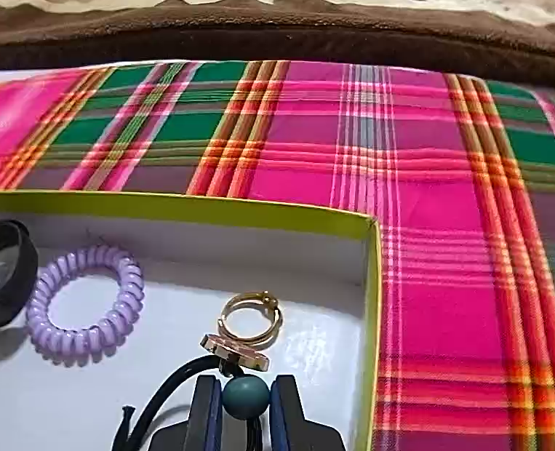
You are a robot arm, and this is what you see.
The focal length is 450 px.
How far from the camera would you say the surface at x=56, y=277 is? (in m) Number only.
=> 0.172
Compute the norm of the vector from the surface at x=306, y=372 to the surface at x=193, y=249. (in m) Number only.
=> 0.065
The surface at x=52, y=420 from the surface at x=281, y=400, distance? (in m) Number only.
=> 0.089
